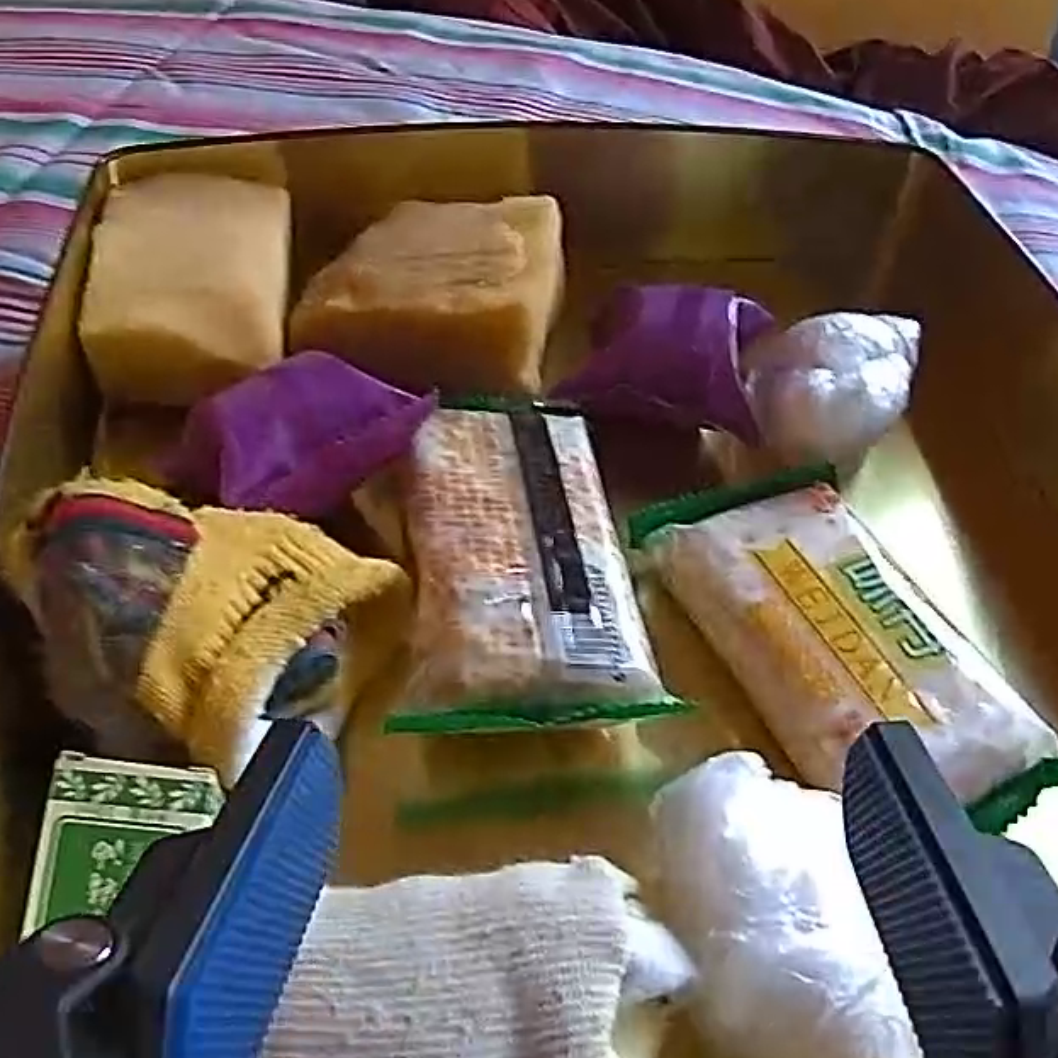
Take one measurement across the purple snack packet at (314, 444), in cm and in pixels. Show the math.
True size: about 4.3 cm
Endpoints: (206, 401), (378, 470)
Apparent size = sqrt((378 - 206)^2 + (470 - 401)^2) = 185 px
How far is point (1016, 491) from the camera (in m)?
0.30
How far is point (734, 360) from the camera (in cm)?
27.6
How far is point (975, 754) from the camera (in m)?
0.20
